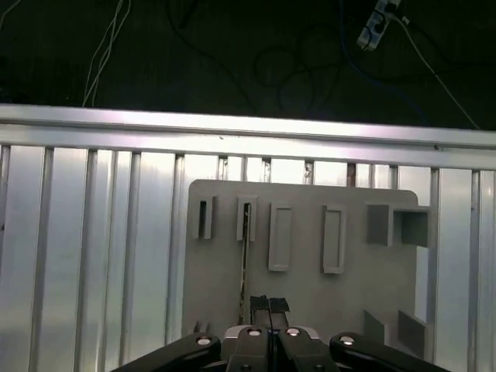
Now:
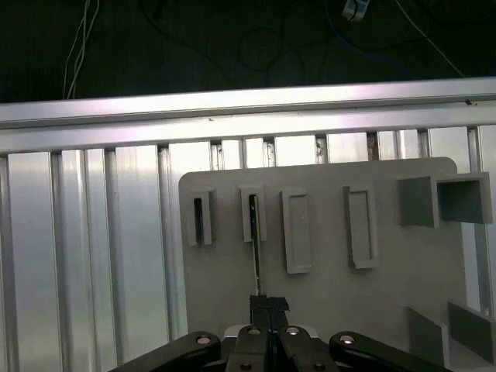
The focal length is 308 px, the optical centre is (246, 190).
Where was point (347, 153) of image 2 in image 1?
[329, 178]
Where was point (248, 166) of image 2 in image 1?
[247, 179]
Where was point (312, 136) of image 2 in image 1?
[303, 161]
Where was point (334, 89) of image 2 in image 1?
[324, 125]
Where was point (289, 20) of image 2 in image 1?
[306, 43]
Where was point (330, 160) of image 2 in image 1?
[315, 182]
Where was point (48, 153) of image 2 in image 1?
[86, 150]
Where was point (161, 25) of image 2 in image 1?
[185, 34]
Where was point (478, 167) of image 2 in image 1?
[437, 201]
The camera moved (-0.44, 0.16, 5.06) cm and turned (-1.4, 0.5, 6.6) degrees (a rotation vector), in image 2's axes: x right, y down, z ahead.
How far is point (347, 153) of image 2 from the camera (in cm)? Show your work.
Same point in image 1: (329, 178)
Lens distortion: small
With the camera's turn undone = (329, 178) rotated by (1.4, -0.5, -6.6) degrees = (324, 161)
Shift in x = 324 - 347 = -23 px
Pixels from centre = 324 - 246 = 78 px
Depth = (focal length · move right - pixels from centre · move ahead) / shift = (308 · (-0.44) - 78 · 5.06) / (-23) = (-135.52 - 394.68) / (-23) = -530.2 / (-23) = 23.1 cm
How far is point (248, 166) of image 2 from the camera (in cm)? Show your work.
Same point in image 1: (247, 179)
Lens distortion: small
With the camera's turn undone = (247, 179) rotated by (1.4, -0.5, -6.6) degrees = (243, 172)
Shift in y = 172 - 166 = 6 px, too small to triangulate
Depth ≈ 23.2 cm
